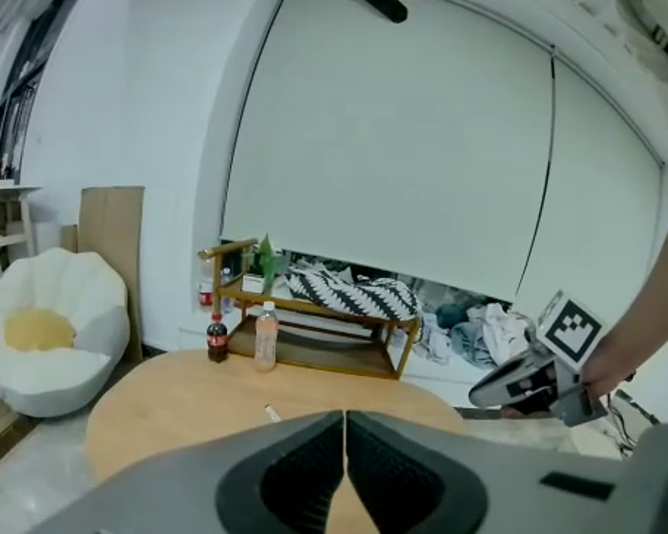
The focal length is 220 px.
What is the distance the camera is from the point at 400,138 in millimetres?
1054

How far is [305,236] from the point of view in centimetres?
115.4

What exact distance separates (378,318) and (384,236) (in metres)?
0.597

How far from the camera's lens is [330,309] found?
0.638 m

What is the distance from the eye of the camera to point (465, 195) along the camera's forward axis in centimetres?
106.9

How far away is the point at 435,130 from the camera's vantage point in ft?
3.391

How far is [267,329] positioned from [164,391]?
330 millimetres

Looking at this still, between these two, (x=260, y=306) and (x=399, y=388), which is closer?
(x=399, y=388)

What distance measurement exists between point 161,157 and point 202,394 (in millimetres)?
1118

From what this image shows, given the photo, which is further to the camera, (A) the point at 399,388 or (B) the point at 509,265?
(B) the point at 509,265

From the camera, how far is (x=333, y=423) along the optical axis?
0.273 feet

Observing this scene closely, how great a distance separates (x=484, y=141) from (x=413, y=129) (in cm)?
40.3

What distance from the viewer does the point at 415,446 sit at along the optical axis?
0.186 ft

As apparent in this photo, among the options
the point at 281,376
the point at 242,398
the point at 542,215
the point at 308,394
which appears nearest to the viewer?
the point at 242,398

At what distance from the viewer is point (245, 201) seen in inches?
45.20

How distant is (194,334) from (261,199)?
800 mm

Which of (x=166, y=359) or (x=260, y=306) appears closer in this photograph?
(x=166, y=359)

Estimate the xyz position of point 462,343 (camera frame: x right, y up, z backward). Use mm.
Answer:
(783, -444, -1165)

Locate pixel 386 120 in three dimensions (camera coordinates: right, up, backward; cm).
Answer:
(25.2, 75.7, -104.5)

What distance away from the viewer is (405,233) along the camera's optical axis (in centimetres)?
111.8

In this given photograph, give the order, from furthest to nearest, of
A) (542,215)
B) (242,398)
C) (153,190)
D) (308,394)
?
(542,215), (153,190), (308,394), (242,398)

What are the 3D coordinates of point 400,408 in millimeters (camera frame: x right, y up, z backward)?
(196, -414, -547)

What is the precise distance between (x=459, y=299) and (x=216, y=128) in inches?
69.88
